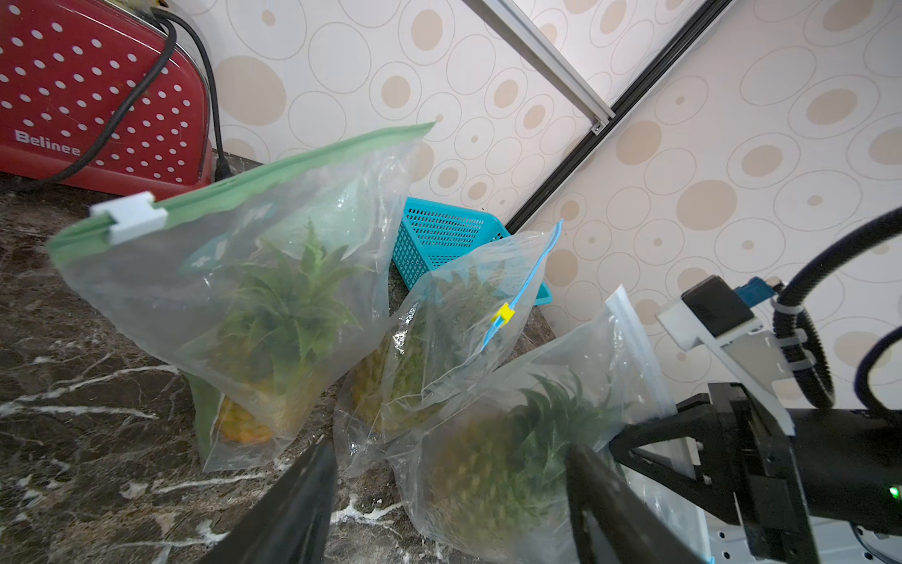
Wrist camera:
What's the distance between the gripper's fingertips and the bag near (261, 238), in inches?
approx 5.1 inches
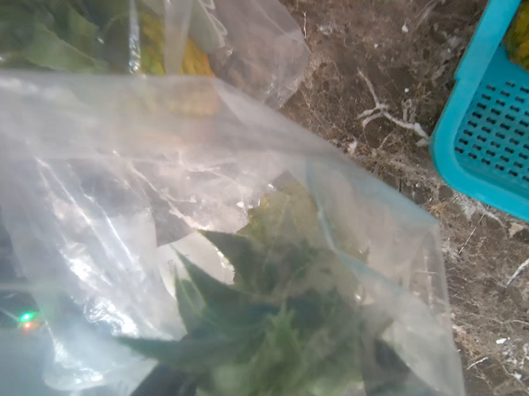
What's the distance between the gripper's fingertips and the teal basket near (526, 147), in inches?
approx 12.7 inches
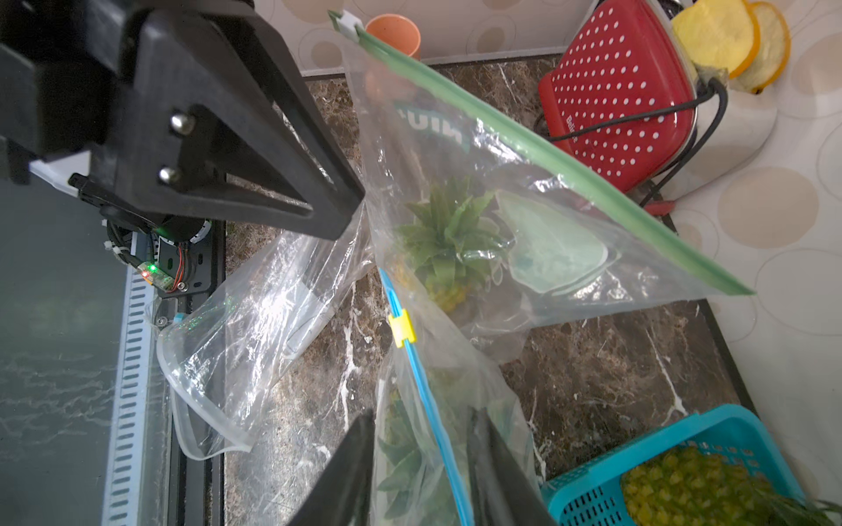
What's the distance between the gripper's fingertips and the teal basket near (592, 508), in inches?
approx 16.9 inches
